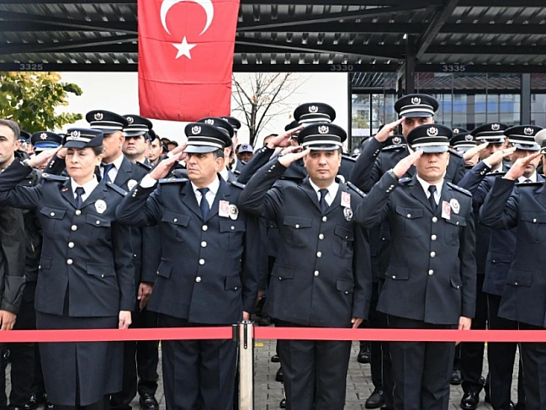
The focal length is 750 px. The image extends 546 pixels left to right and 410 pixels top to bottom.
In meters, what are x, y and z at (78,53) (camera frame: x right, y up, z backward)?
(-3.55, 2.77, -13.79)

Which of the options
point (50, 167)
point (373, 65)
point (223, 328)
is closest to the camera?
point (223, 328)

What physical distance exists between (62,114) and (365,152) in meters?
20.8

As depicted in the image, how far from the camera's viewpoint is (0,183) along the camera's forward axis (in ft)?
15.7

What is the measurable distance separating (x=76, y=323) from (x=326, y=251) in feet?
5.49

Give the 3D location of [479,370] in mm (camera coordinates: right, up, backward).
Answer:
(1754, -1409, -6395)

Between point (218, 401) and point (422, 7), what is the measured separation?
6.46 meters

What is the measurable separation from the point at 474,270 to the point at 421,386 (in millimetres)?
857

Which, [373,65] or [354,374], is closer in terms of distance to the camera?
[354,374]

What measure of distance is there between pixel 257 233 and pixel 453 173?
1.98 metres

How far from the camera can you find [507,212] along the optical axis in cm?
524

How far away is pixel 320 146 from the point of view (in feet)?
16.0

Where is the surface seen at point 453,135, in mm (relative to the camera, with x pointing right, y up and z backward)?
(1524, 591, -6312)

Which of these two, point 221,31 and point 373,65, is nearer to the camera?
point 221,31

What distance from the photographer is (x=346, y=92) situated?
2428 cm

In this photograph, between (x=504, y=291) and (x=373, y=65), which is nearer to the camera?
(x=504, y=291)

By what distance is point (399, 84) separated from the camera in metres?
12.6

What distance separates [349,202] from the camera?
5.03 m

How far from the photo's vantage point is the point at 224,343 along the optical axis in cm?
510

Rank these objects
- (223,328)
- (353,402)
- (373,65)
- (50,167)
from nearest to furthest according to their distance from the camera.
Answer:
1. (223,328)
2. (50,167)
3. (353,402)
4. (373,65)

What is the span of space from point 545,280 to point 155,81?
13.4ft

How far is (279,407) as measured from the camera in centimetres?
646

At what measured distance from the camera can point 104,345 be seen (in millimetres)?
4909
